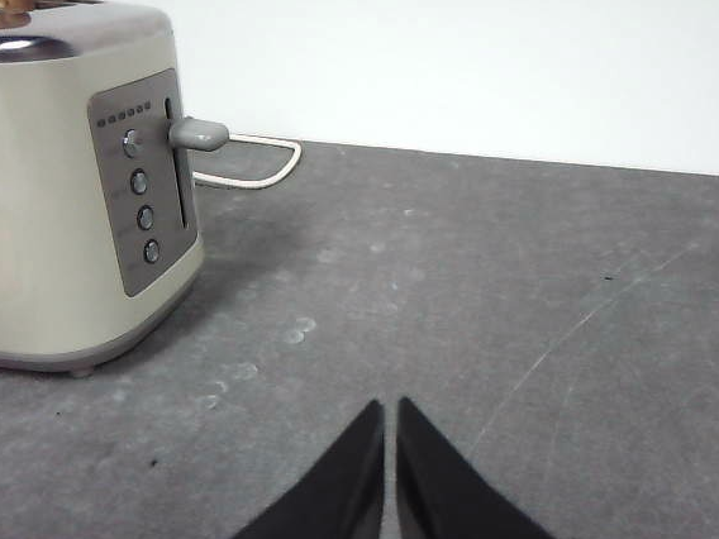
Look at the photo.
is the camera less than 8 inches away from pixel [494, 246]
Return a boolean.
false
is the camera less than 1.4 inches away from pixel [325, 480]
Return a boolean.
false
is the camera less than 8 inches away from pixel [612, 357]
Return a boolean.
false
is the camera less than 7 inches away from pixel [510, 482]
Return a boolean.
false
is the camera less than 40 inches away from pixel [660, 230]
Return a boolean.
true
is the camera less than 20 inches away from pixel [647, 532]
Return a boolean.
true
